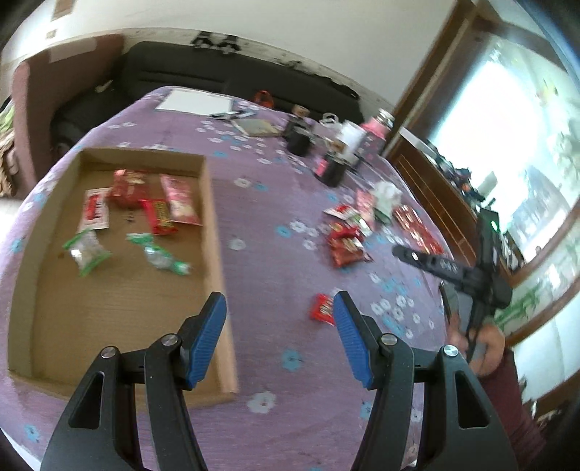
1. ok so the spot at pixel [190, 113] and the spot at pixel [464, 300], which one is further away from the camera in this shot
The spot at pixel [190, 113]
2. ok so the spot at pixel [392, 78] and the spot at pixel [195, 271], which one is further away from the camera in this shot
The spot at pixel [392, 78]
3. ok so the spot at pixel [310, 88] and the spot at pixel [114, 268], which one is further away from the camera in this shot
The spot at pixel [310, 88]
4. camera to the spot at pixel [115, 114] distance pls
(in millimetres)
913 mm
